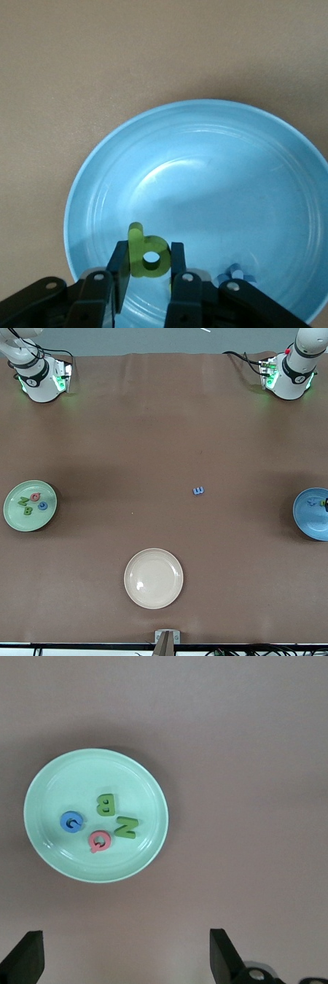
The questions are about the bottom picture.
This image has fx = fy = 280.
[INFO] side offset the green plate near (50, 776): left: 115 mm
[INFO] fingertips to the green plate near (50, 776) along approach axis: 229 mm
